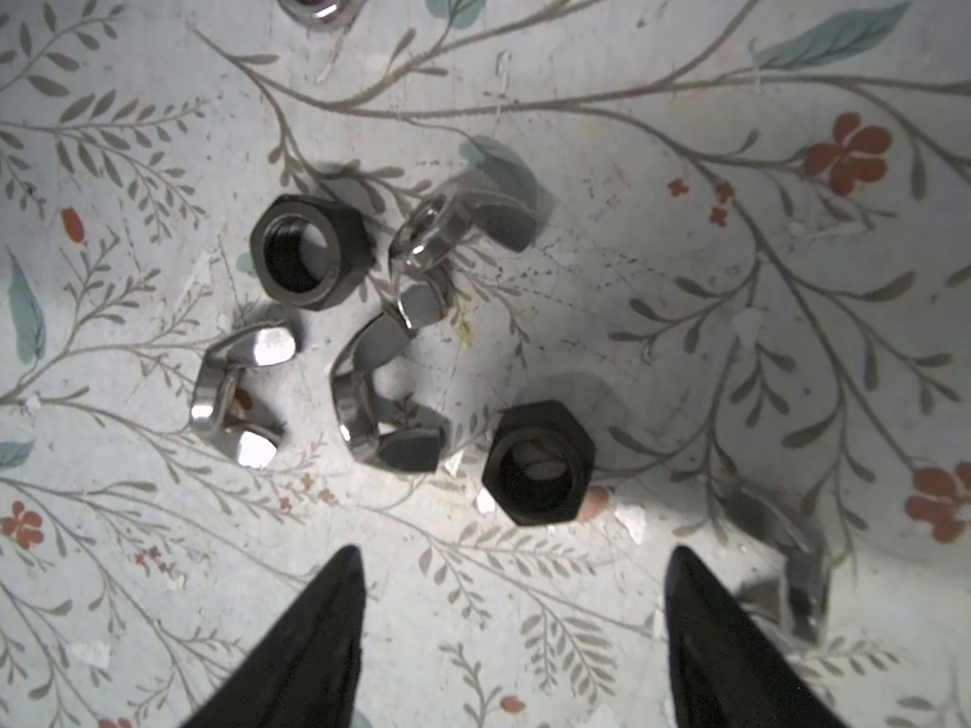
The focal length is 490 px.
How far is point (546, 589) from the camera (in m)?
0.128
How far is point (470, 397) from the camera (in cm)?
12.5
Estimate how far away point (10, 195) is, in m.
0.140
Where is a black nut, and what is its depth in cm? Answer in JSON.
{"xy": [539, 466], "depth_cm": 12.2}
